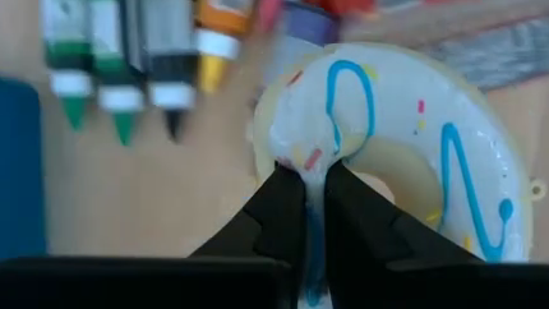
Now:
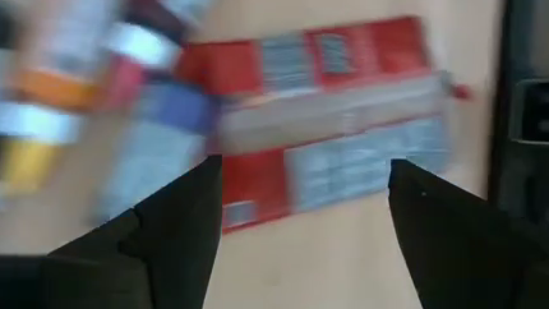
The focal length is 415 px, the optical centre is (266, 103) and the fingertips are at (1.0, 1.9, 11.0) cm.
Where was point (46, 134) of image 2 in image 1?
[221, 52]
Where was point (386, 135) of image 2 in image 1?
[496, 37]
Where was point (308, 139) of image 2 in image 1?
[416, 44]
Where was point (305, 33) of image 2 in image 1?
out of view
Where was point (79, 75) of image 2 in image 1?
[239, 10]
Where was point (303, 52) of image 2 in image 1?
out of view
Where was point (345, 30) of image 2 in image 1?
out of view
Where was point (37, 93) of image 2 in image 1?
[214, 25]
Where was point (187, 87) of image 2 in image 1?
[311, 11]
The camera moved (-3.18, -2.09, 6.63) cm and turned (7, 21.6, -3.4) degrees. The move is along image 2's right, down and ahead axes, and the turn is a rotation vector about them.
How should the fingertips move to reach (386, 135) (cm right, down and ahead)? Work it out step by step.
In image 1: (496, 37)
Lens distortion: small
With the camera's turn undone = (496, 37) rotated by (-7, -21.6, 3.4) degrees = (320, 101)
Disparity in x = 320 - 386 = -66 px
Pixels from centre = 320 - 266 = 54 px
Depth = (focal length * move right - pixels from centre * move ahead) / disparity = (415 * (-3.18) - 54 * 6.63) / (-66) = (-1319.7 - 358.02) / (-66) = -1677.72 / (-66) = 25.4 cm
Right of the camera = (x - centre x) * depth / focal length = (386 - 266) * 25.4 / 415 = 7.3 cm
Down from the camera = (y - centre y) * depth / focal length = (135 - 103) * 25.4 / 415 = 2.0 cm
Offset = (right, down, depth) - fingertips = (7.3, 2.0, 25.4) - (1.0, 1.9, 11.0) = (6.3, 0.1, 14.4) cm
Would the fingertips close on that exact spot? no
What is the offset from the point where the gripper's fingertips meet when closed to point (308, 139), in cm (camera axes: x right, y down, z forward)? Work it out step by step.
In image 1: (416, 44)
Lens distortion: small
With the camera's turn undone = (416, 44) rotated by (-7, -21.6, 3.4) degrees = (254, 101)
Disparity in x = 254 - 308 = -54 px
Pixels from centre = 254 - 266 = -12 px
Depth = (focal length * move right - pixels from centre * move ahead) / disparity = (415 * (-3.18) - (-12) * 6.63) / (-54) = (-1319.7 - (-79.56)) / (-54) = -1240.14 / (-54) = 23.0 cm
Right of the camera = (x - centre x) * depth / focal length = (308 - 266) * 23.0 / 415 = 2.3 cm
Down from the camera = (y - centre y) * depth / focal length = (139 - 103) * 23.0 / 415 = 2.0 cm
Offset = (right, down, depth) - fingertips = (2.3, 2.0, 23.0) - (1.0, 1.9, 11.0) = (1.3, 0.1, 12.0) cm
Would the fingertips close on that exact spot? no
